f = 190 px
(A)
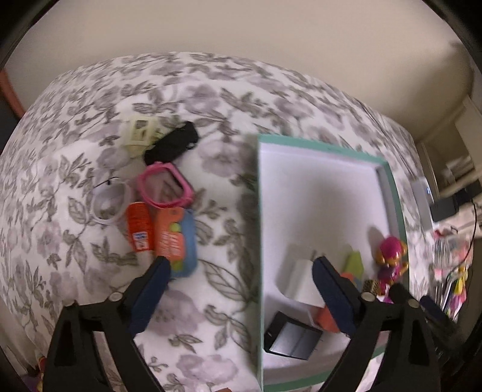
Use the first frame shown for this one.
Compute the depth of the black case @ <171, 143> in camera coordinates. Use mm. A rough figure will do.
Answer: 193 millimeters
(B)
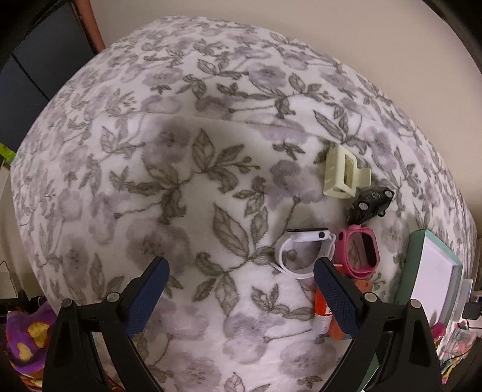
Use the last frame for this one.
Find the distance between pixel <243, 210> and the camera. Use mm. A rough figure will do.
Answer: 178 millimeters
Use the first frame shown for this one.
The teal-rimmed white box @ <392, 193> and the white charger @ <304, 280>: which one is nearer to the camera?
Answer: the white charger
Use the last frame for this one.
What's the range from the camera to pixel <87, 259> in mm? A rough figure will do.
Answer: 156 millimeters
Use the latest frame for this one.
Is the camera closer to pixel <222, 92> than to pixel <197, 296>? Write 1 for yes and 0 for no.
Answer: 0
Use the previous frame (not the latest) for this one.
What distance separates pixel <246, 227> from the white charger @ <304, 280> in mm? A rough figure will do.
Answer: 82 millimeters
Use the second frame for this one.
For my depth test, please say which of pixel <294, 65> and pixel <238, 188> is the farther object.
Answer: pixel <294, 65>
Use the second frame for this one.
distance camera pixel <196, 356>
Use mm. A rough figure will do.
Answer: 140 millimeters
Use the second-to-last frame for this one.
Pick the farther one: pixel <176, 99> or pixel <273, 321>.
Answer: pixel <176, 99>
